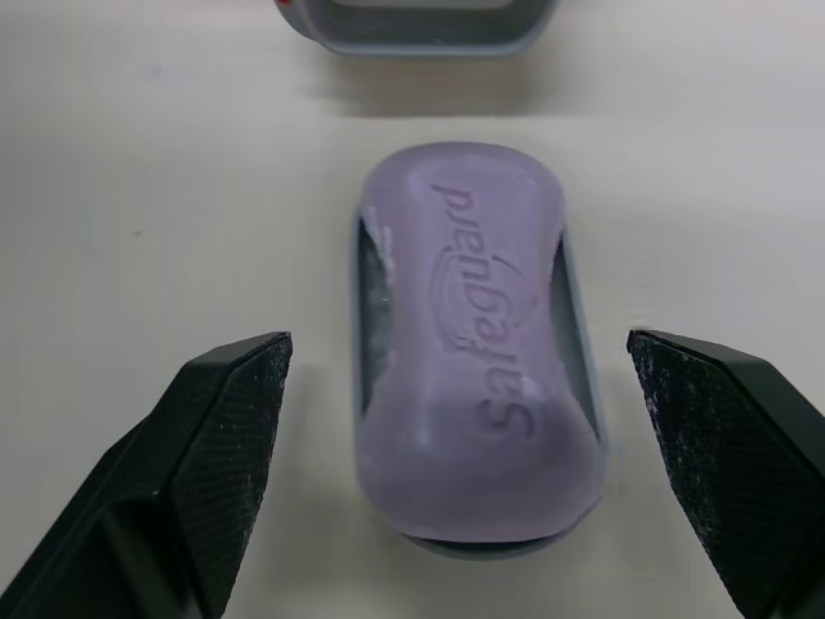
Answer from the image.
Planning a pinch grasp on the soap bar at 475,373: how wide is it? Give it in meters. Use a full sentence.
The real-world width of the soap bar at 475,373 is close to 0.056 m.
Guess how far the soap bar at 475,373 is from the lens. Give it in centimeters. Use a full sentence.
The soap bar at 475,373 has a depth from the camera of 9.1 cm.
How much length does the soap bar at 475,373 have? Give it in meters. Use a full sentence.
The actual length of the soap bar at 475,373 is close to 0.090 m.
